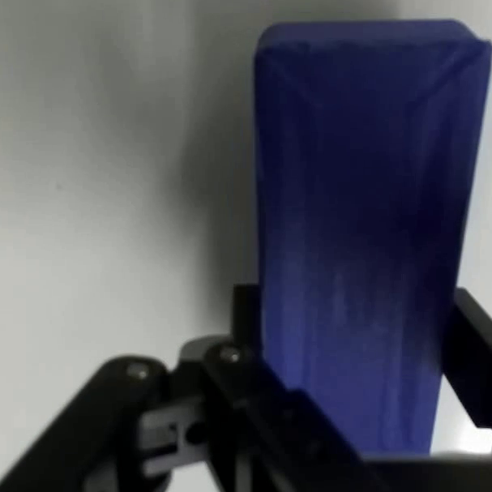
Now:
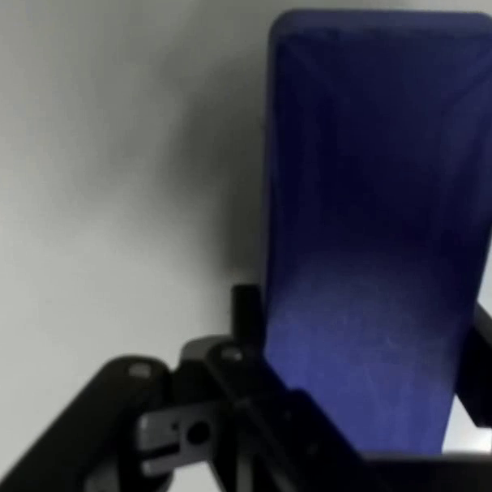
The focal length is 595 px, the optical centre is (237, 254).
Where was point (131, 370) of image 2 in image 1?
on the gripper
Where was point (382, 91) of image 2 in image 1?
moved
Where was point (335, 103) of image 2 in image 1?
moved
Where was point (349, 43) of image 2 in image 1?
moved
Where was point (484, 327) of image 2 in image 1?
on the gripper
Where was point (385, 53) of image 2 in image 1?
moved
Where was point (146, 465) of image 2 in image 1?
on the gripper
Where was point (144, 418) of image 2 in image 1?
on the gripper
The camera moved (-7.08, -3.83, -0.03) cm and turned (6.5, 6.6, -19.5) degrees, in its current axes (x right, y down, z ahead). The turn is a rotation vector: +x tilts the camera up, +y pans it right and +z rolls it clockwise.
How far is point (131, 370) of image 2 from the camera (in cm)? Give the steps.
Match in image 1: it moves with the camera, so can't triangulate
Estimated depth ≈ 11.5 cm
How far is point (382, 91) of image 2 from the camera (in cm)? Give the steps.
Match in image 1: it moved, so can't triangulate
Estimated depth ≈ 12.1 cm
